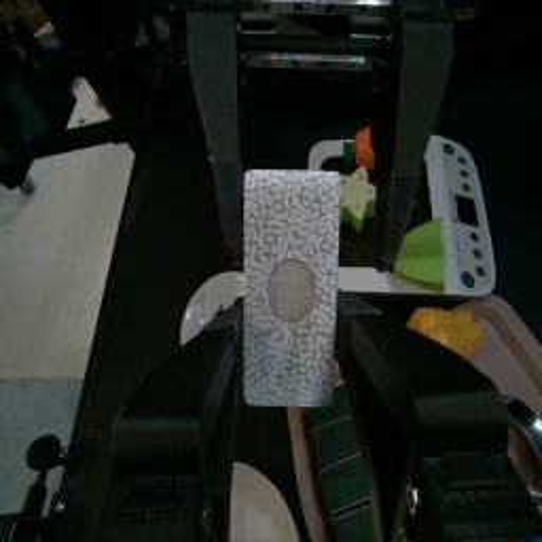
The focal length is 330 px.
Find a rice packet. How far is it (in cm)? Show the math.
Pixel: (288, 286)
Opposite edges: (246, 287), (335, 287)
Apparent span = 335 - 246 = 89 px
Physical span ~ 3.2 cm
Distance = focal length * physical span / apparent span = 330 * 3.2 / 89 = 11.9 cm
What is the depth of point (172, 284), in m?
0.402
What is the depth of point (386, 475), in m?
0.101
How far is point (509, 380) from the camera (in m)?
0.282
